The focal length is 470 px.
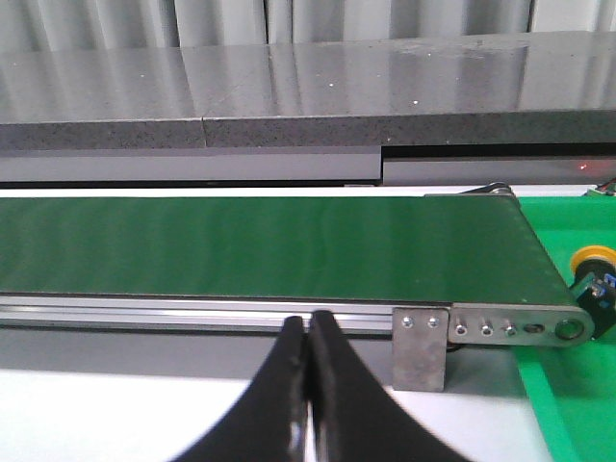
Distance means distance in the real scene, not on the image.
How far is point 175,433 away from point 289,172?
37.1 cm

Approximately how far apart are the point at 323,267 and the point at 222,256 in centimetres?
7.7

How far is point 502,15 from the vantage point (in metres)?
1.003

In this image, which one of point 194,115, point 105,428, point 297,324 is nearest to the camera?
point 297,324

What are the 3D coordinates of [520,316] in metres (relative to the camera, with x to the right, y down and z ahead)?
(0.120, 0.055, 0.274)

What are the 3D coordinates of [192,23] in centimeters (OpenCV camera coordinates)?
(-29.3, -48.6, 116.9)

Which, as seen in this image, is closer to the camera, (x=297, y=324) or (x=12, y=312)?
(x=297, y=324)

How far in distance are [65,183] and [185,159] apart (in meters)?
0.186

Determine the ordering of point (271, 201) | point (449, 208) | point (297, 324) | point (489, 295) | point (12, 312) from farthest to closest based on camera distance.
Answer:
point (271, 201) > point (449, 208) > point (12, 312) > point (489, 295) > point (297, 324)

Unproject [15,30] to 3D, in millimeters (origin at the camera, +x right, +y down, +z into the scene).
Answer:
(-769, -496, 1233)

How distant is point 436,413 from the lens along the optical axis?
29.8 cm

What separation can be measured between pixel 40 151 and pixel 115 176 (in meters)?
0.106

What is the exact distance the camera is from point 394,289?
299 millimetres

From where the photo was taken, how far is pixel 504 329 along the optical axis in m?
0.278

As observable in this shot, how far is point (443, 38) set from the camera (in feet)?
3.316

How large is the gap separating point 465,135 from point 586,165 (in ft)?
0.487

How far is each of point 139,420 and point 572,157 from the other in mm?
523

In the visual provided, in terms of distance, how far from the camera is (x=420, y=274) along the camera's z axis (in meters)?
0.310

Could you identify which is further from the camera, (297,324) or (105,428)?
(105,428)

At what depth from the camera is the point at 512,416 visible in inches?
11.46

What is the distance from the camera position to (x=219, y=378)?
338mm

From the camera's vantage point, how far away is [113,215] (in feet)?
1.370

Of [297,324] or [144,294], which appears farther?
[144,294]
